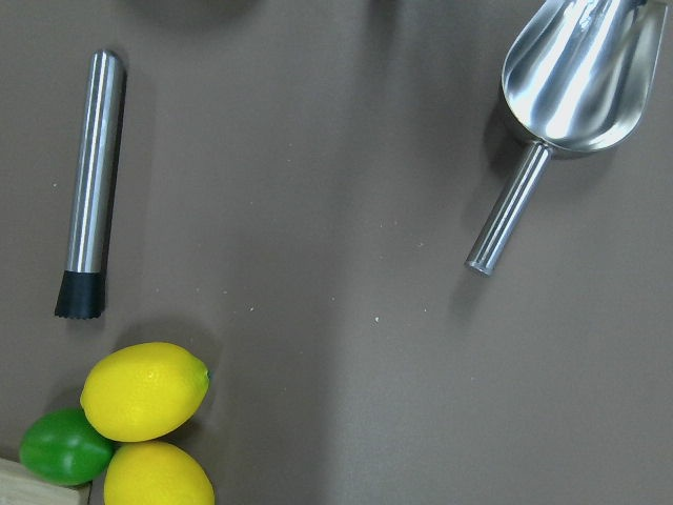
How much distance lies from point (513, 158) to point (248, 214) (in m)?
0.21

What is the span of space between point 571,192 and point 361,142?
0.16 m

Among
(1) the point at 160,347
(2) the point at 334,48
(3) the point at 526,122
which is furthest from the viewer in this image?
(2) the point at 334,48

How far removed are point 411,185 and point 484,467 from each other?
0.22m

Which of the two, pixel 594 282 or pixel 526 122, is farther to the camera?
pixel 594 282

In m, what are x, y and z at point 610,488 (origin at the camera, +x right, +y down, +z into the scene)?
(0.201, 0.175, 0.356)

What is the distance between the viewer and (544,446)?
360 millimetres

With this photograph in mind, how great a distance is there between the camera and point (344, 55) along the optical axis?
1.227 ft

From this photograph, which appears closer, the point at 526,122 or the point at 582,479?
the point at 526,122

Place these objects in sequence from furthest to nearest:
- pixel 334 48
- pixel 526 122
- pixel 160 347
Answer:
pixel 334 48
pixel 160 347
pixel 526 122

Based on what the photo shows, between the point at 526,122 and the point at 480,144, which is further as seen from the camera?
the point at 480,144

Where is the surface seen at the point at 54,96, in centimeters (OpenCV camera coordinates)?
(-23.0, -12.5, 39.3)

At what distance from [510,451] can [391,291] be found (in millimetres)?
148

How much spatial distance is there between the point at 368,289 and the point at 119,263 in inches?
7.85

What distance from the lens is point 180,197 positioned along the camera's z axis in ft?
1.26

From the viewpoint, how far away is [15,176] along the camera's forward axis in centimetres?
39.6

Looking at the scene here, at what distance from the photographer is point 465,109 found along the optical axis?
14.41 inches

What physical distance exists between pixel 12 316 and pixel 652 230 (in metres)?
0.50

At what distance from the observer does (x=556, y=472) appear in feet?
1.18

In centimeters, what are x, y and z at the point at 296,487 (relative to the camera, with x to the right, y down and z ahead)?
(-3.2, 18.3, 37.5)

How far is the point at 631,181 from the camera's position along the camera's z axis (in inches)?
14.01

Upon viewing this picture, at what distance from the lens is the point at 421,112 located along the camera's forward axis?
36.9 centimetres

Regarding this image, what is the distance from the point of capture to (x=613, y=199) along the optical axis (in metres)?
0.36
